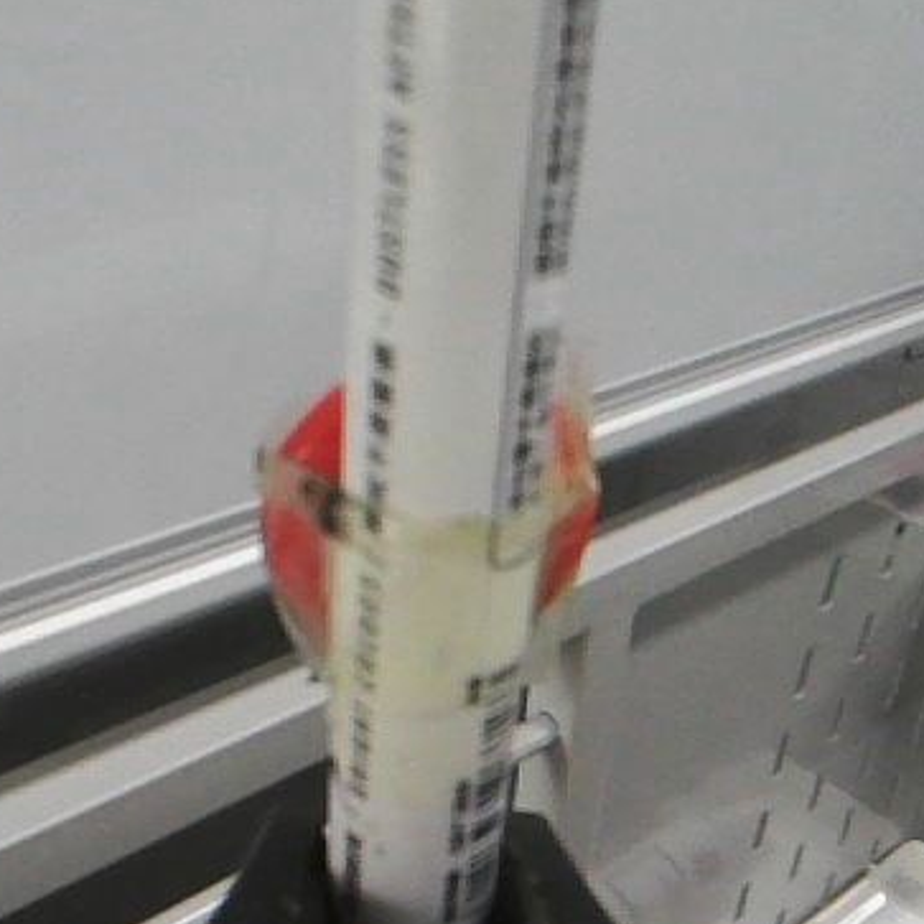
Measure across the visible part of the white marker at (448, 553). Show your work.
True span ≈ 1.5 cm
Edges: (343, 548), (538, 559)
Apparent span = √((538 - 343)² + (559 - 548)²) = 195 px
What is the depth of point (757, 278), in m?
0.336
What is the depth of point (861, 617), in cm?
49.1
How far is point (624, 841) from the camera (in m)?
0.439
